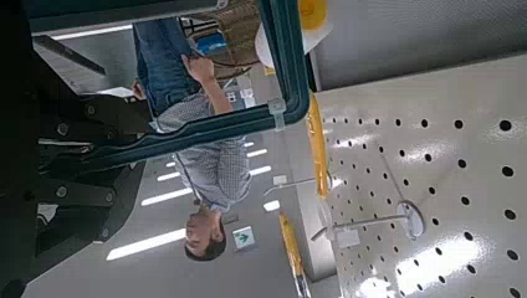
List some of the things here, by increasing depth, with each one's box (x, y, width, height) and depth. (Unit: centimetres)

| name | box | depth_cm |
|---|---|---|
| brown wicker basket | [188, 0, 72, 79] | 182.7 |
| green exit sign | [232, 226, 24, 24] | 332.0 |

